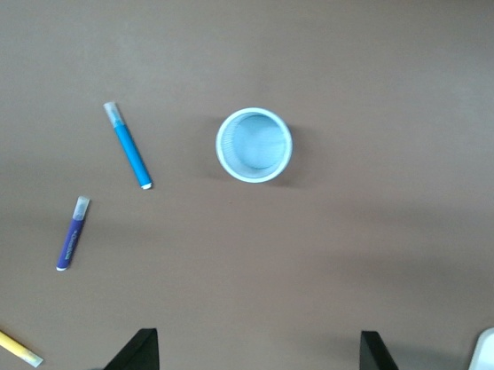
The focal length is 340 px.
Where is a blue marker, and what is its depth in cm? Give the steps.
Position in the image: (133, 155)
Endpoints: (108, 102), (148, 188)
Apparent size = sqrt((148 - 108)**2 + (188 - 102)**2) = 95 px
Real size ~ 13.7 cm
Distance from the camera = focal length * real size / apparent size = 340 * 13.7 / 95 = 49.0 cm
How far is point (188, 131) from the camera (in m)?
0.509
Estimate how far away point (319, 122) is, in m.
0.503
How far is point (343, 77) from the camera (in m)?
0.488
